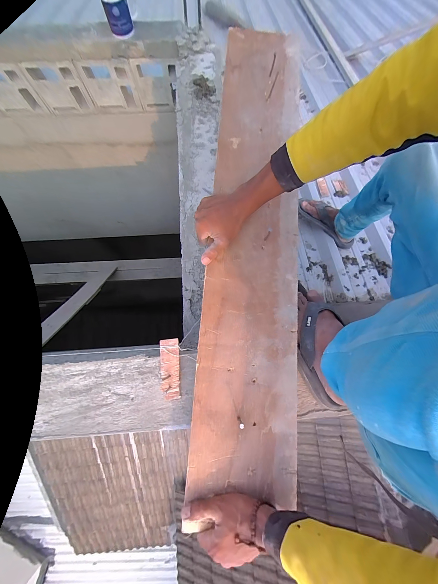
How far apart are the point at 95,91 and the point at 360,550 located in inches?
57.35

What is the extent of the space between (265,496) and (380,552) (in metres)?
0.159

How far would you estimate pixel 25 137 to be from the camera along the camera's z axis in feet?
3.735

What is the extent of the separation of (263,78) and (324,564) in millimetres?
843

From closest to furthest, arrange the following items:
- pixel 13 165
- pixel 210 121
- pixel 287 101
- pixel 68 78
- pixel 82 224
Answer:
1. pixel 287 101
2. pixel 210 121
3. pixel 68 78
4. pixel 13 165
5. pixel 82 224

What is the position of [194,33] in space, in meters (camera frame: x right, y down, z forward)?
(-0.088, -0.938, 0.804)

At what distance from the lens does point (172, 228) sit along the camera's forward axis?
212.4 cm

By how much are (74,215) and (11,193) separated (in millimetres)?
374

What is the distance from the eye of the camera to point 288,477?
360 millimetres

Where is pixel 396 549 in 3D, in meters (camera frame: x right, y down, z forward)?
(0.191, 0.277, 0.238)

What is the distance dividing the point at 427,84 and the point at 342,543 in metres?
0.504

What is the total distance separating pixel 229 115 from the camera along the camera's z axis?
0.491 m

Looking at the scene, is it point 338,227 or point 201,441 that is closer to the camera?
point 201,441

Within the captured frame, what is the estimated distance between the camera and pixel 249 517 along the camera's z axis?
0.314 meters

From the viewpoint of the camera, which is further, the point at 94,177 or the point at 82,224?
the point at 82,224

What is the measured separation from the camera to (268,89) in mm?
505

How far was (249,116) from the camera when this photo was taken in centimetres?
49.2

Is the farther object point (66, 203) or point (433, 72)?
point (66, 203)

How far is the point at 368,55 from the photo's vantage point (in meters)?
1.564

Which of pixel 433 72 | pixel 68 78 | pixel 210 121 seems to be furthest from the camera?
pixel 68 78

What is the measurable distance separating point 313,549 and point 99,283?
1.992 m

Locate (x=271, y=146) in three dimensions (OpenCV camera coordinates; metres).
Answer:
(0.116, -0.321, 0.489)

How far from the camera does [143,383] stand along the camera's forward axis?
1.457ft
